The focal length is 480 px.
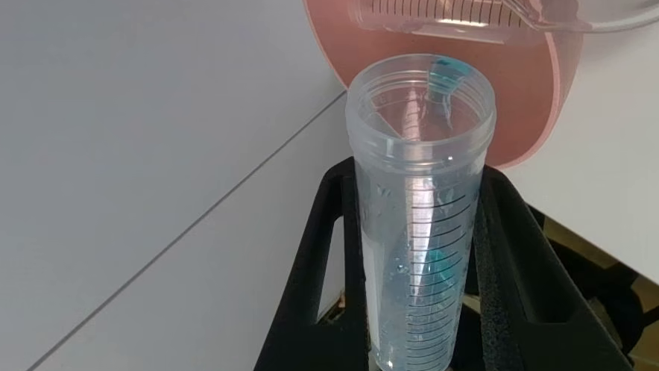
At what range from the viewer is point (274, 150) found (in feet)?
1.437

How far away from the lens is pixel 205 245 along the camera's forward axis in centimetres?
43.7

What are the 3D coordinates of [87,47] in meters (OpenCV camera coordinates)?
(-0.124, -0.071, 0.261)

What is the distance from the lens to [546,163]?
1.072 feet

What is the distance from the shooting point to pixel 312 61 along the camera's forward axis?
40.9 cm

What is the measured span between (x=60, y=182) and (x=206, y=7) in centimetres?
13.4

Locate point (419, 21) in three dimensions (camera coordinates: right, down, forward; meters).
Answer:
(0.047, -0.085, 0.247)

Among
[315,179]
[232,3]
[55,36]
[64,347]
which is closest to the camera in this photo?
[55,36]

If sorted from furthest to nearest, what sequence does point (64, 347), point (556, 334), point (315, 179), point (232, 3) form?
point (315, 179) → point (64, 347) → point (232, 3) → point (556, 334)

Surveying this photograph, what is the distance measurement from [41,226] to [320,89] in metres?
0.240

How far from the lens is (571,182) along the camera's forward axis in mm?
322

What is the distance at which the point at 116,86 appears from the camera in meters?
0.287

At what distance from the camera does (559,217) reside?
1.177ft

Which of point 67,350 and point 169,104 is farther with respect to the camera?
point 67,350

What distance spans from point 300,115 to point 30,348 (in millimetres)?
266

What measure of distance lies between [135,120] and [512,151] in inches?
8.85

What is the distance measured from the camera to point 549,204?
356 mm

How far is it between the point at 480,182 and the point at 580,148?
223 mm

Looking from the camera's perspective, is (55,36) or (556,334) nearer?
(556,334)

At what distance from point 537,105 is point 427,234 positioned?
146 millimetres

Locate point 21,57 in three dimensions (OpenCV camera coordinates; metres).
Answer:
(-0.144, -0.060, 0.241)

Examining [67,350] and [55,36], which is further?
[67,350]

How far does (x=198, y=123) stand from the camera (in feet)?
1.147
